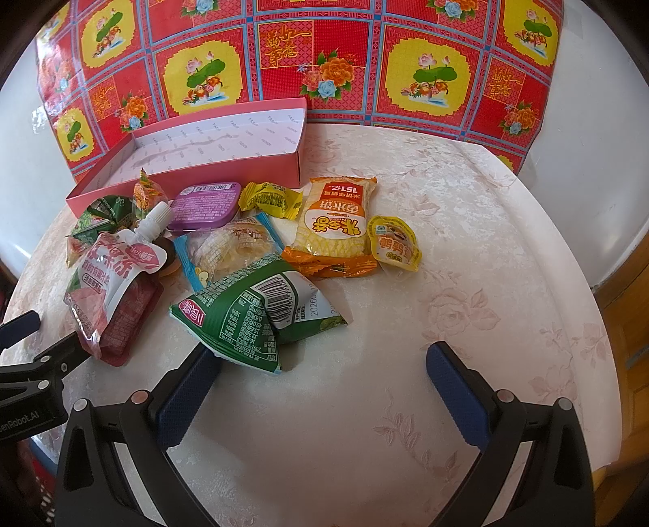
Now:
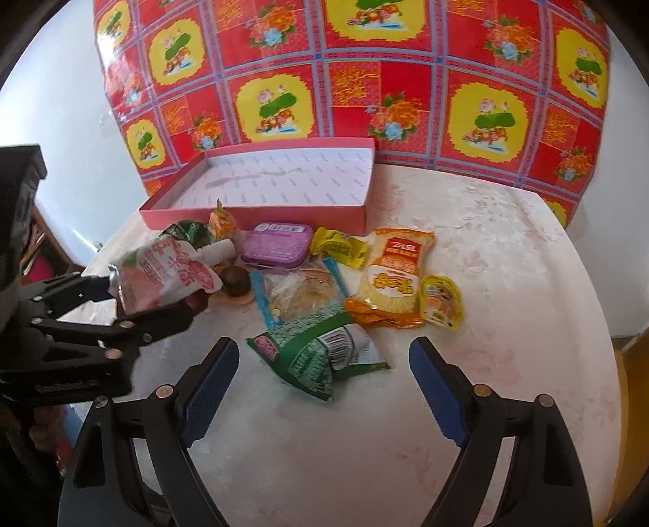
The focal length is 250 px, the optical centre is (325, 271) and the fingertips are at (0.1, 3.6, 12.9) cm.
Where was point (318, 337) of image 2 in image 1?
[250, 287]
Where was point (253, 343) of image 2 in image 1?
[177, 310]
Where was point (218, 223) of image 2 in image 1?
[142, 192]
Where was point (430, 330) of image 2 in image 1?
[387, 277]
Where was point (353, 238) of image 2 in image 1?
[286, 188]
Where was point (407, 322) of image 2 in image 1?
[358, 266]
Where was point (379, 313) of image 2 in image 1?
[324, 259]
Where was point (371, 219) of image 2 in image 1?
[306, 172]
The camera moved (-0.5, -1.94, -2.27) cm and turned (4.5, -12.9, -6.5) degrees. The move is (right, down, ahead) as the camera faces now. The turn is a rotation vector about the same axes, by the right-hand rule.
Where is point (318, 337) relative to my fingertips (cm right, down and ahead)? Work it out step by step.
In image 1: (250, 287)
Lens distortion: small
Corrected for the turn = (250, 287) rotated by (-4.5, 12.9, 6.5) degrees = (306, 301)
Shift in y = 301 - 337 = -36 px
Pixels from centre = 301 - 271 = 30 px
Depth = (focal length * move down - pixels from centre * move ahead) / shift = (250 * (-1.94) - 30 * (-2.27)) / (-36) = (-485 - (-68.1)) / (-36) = -416.9 / (-36) = 11.6 cm
Right of the camera = (x - centre x) * depth / focal length = (318 - 325) * 11.6 / 250 = -0.3 cm
Down from the camera = (y - centre y) * depth / focal length = (337 - 271) * 11.6 / 250 = 3.1 cm
From the fingertips = (right, down, depth) - fingertips = (-0.3, 3.1, 11.6) - (0.1, 3.6, 12.9) = (-0.4, -0.5, -1.3) cm
Between the fingers? yes
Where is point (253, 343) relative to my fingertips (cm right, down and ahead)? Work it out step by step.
In image 1: (177, 310)
Lens distortion: too large to triangulate
Depth: about 12.8 cm
Right of the camera: about -3.9 cm
Down from the camera: about 3.9 cm
From the fingertips = (right, down, depth) - fingertips = (-3.9, 3.9, 12.8) - (0.1, 3.6, 12.9) = (-4.0, 0.3, -0.1) cm
Between the fingers? maybe
